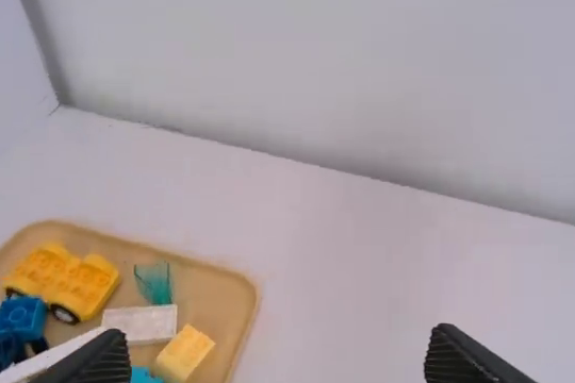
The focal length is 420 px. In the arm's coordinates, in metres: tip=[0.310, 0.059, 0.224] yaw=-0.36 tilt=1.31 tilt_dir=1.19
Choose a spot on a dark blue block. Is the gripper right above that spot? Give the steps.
Dark blue block: at (19, 316)
Where the gripper would land: below the image
Offset right in the image ≈ -0.208 m
Offset up in the image ≈ 0.150 m
Image right, in the arm's axes = (cos(yaw), sin(yaw)) = (cos(-0.36), sin(-0.36)) = (0.936, -0.352)
Image up, in the arm's axes = (-sin(yaw), cos(yaw)) = (0.352, 0.936)
Move = offset right × image right + offset up × image up = -0.208 × (0.936, -0.352) + 0.150 × (0.352, 0.936) = (-0.142, 0.214) m
Goal = tip + move = (0.310, 0.059) + (-0.142, 0.214) = (0.168, 0.273) m
Length of the move = √((-0.142)² + 0.214²) = 0.257 m
Lined up (within 0.02 m)? 0.257 ≥ 0.02, so no
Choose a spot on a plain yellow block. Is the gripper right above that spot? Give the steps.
Plain yellow block: at (184, 355)
Where the gripper would land: below the image
Offset right in the image ≈ -0.064 m
Offset up in the image ≈ 0.121 m
Image right, in the arm's axes = (cos(yaw), sin(yaw)) = (cos(-0.36), sin(-0.36)) = (0.936, -0.352)
Image up, in the arm's axes = (-sin(yaw), cos(yaw)) = (0.352, 0.936)
Move = offset right × image right + offset up × image up = -0.064 × (0.936, -0.352) + 0.121 × (0.352, 0.936) = (-0.017, 0.136) m
Goal = tip + move = (0.310, 0.059) + (-0.017, 0.136) = (0.293, 0.195) m
Length of the move = √((-0.017)² + 0.136²) = 0.137 m
Lined up (within 0.02 m)? 0.137 ≥ 0.02, so no
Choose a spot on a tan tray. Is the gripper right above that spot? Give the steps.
Tan tray: at (234, 302)
Where the gripper would land: below the image
Offset right in the image ≈ -0.028 m
Offset up in the image ≈ 0.186 m
Image right, in the arm's axes = (cos(yaw), sin(yaw)) = (cos(-0.36), sin(-0.36)) = (0.936, -0.352)
Image up, in the arm's axes = (-sin(yaw), cos(yaw)) = (0.352, 0.936)
Move = offset right × image right + offset up × image up = -0.028 × (0.936, -0.352) + 0.186 × (0.352, 0.936) = (0.039, 0.184) m
Goal = tip + move = (0.310, 0.059) + (0.039, 0.184) = (0.349, 0.243) m
Length of the move = √(0.039² + 0.184²) = 0.188 m
Lined up (within 0.02 m)? 0.188 ≥ 0.02, so no
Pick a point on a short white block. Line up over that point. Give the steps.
Short white block: at (142, 323)
Where the gripper would land: below the image
Offset right in the image ≈ -0.107 m
Offset up in the image ≈ 0.153 m
Image right, in the arm's axes = (cos(yaw), sin(yaw)) = (cos(-0.36), sin(-0.36)) = (0.936, -0.352)
Image up, in the arm's axes = (-sin(yaw), cos(yaw)) = (0.352, 0.936)
Move = offset right × image right + offset up × image up = -0.107 × (0.936, -0.352) + 0.153 × (0.352, 0.936) = (-0.046, 0.181) m
Goal = tip + move = (0.310, 0.059) + (-0.046, 0.181) = (0.264, 0.240) m
Length of the move = √((-0.046)² + 0.181²) = 0.187 m
Lined up already (within 0.02 m)? 0.187 ≥ 0.02, so no
